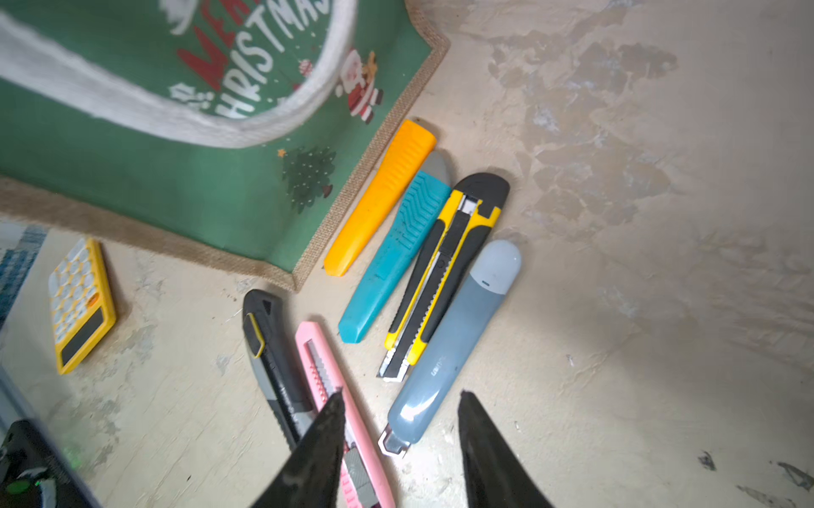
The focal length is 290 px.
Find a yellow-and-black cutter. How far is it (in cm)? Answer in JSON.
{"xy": [470, 212], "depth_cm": 21.0}
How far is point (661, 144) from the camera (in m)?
0.20
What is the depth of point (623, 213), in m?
0.20
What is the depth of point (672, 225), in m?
0.18
